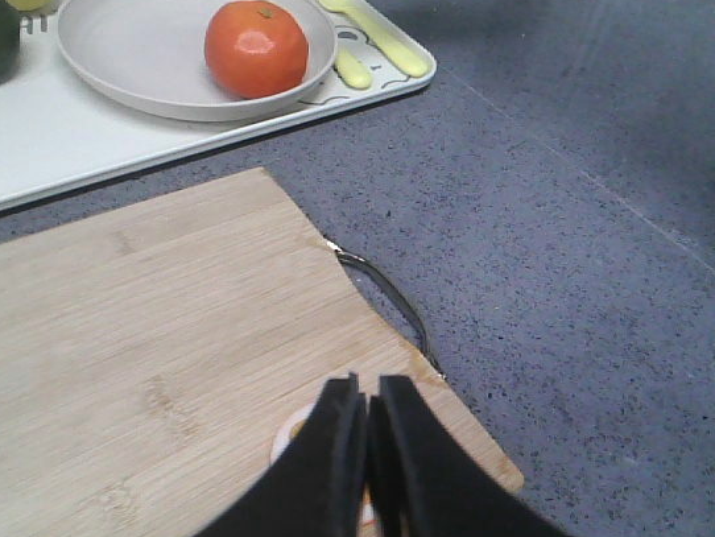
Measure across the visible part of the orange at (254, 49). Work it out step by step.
Physical span ≈ 6.8 cm
Edges: (205, 49), (308, 49)
Span in the image = 308 − 205 = 103 px
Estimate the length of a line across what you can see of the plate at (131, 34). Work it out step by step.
Physical span ≈ 18.8 cm
Edges: (61, 51), (335, 51)
Span in the image = 335 − 61 = 274 px
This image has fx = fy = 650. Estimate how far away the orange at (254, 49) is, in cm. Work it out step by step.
Depth = focal length × physical span / span in the image = 650 × 6.8 / 103 = 42.9 cm
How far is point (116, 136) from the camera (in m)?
0.417
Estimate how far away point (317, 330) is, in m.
0.322
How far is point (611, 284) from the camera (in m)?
0.395
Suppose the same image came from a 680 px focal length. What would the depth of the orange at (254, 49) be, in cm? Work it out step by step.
Depth = focal length × physical span / span in the image = 680 × 6.8 / 103 = 44.9 cm
